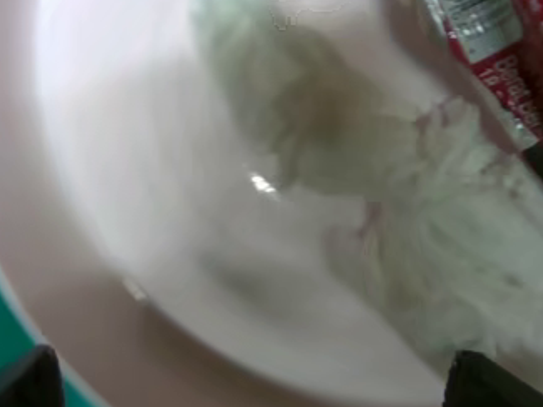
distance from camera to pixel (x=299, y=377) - 5 inches
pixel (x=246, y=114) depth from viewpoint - 5 inches
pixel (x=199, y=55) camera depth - 5 inches
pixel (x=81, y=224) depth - 5 inches
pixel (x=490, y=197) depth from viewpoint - 4 inches
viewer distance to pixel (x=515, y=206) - 4 inches
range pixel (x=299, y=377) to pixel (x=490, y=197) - 2 inches
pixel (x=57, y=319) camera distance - 5 inches
